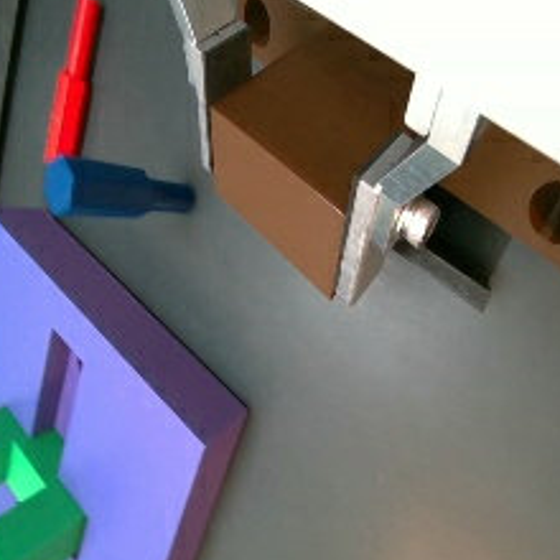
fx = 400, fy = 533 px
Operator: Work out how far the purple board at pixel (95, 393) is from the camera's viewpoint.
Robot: I'd estimate 25.3 centimeters.
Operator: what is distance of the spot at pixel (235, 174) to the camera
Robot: That's 15.0 centimeters.
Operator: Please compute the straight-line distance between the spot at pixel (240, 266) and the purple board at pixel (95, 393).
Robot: I get 11.4 centimeters.
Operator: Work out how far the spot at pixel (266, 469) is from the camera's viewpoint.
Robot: I'd say 26.4 centimeters.
